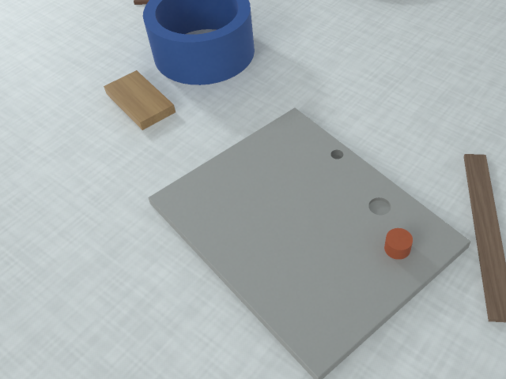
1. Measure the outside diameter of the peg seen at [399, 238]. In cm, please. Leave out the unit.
1.9
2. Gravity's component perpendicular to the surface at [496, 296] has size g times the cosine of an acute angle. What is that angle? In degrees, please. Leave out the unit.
0
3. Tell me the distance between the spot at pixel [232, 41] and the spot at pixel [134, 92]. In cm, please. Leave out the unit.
9.9
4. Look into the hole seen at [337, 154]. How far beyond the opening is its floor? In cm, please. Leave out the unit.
0.7
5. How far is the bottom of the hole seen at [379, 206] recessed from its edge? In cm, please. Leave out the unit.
0.3
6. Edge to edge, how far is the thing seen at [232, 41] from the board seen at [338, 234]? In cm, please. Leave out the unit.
7.7
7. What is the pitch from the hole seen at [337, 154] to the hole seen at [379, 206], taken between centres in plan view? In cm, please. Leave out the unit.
6.2
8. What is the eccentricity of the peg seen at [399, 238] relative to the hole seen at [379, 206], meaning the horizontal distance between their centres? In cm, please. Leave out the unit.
3.9
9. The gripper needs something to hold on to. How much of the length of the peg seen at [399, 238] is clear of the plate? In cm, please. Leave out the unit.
1.2
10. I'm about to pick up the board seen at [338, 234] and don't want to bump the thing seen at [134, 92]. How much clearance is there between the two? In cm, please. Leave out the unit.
7.4
